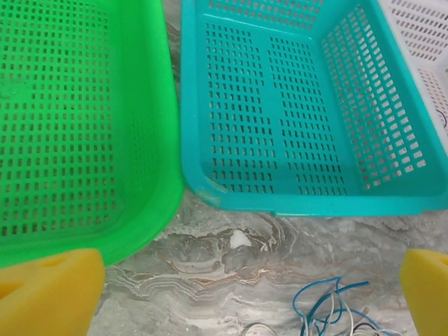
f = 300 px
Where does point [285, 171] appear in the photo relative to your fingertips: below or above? above
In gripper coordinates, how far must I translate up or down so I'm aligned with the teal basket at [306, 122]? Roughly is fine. down: 6 cm
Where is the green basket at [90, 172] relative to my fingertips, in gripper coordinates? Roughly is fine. left: 15 cm, down: 6 cm, forward: 17 cm
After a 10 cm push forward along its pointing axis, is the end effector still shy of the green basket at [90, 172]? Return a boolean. true
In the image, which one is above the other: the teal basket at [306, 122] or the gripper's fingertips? the teal basket at [306, 122]
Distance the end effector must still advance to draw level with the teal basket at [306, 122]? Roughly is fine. around 30 cm
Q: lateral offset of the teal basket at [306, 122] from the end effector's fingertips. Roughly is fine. right: 7 cm
